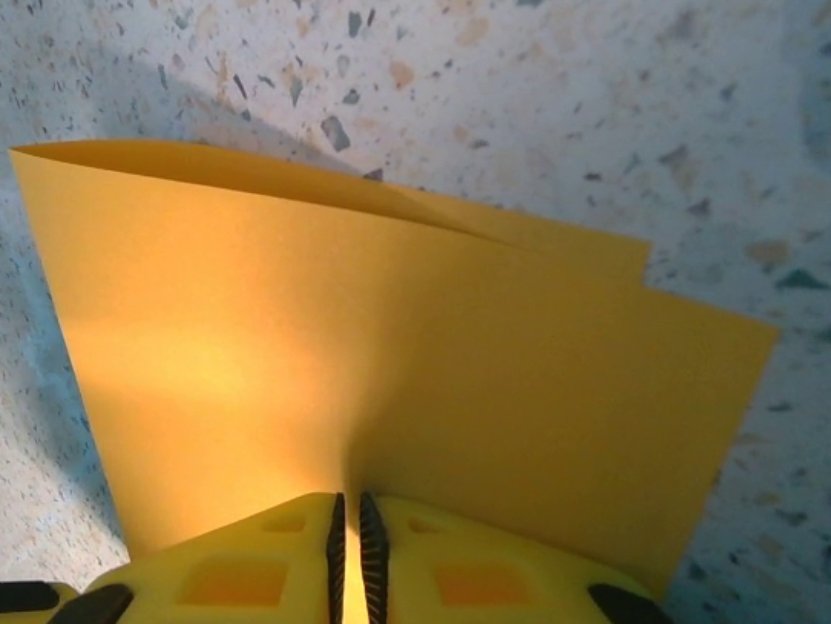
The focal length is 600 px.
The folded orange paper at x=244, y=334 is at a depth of 9.1 centimetres.
